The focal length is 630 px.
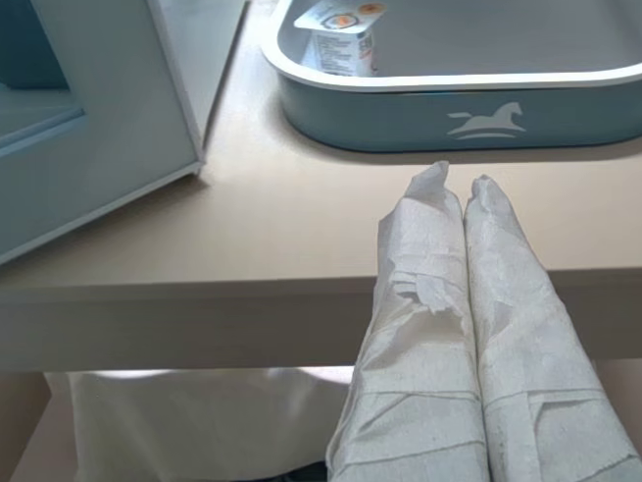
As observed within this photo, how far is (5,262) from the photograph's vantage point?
0.442 m

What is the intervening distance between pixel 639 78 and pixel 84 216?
398 millimetres

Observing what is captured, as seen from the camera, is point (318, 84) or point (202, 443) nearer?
point (318, 84)

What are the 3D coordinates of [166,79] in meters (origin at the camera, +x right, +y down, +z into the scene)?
(-0.100, -0.106, 0.441)

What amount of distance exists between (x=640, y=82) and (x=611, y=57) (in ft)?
0.453

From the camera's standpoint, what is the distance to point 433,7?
68.5 centimetres

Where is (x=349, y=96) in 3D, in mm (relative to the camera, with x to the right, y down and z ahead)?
(22, -105, 472)

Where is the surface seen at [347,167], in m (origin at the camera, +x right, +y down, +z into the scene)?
(0.021, -0.055, 0.489)

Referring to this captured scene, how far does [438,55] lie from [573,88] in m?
0.199

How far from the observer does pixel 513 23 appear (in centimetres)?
63.8

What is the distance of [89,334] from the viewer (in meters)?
0.467

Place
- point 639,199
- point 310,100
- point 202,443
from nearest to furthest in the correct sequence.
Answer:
1. point 639,199
2. point 310,100
3. point 202,443

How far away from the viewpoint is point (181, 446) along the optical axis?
75.1cm

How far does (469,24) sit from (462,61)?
7.7 centimetres

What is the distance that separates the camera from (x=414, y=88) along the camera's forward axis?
456mm

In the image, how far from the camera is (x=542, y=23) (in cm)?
62.9

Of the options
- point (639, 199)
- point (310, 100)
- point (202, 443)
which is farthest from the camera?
point (202, 443)

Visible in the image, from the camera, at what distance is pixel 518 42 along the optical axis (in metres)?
0.606

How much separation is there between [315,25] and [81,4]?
182mm

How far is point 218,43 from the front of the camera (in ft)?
1.916

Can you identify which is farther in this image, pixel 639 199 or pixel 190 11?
pixel 190 11

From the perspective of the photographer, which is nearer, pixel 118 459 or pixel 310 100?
pixel 310 100

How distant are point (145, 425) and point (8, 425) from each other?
29.8 cm
